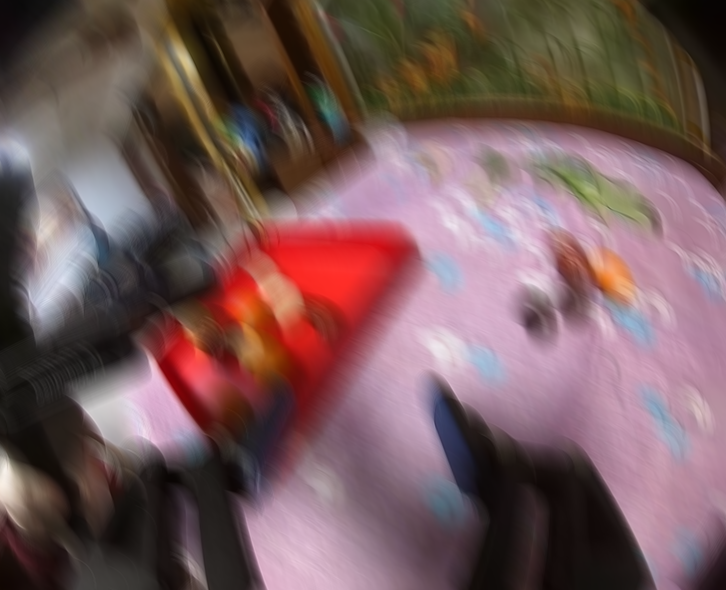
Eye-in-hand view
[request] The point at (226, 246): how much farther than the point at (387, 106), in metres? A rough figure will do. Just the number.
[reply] 1.61
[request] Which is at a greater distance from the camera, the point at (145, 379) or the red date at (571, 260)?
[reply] point at (145, 379)
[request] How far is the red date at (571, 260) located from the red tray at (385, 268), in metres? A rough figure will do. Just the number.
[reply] 0.15
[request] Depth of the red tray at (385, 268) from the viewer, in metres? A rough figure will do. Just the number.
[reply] 0.22
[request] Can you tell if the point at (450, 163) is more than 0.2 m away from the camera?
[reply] yes
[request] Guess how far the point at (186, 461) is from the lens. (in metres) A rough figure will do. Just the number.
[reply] 0.07
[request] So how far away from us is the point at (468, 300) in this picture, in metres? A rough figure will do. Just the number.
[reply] 0.21
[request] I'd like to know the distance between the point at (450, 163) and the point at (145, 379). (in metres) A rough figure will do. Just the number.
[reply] 0.58
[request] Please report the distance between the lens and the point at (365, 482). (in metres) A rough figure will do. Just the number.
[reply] 0.14
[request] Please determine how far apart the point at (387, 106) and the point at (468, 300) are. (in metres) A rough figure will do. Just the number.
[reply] 1.40
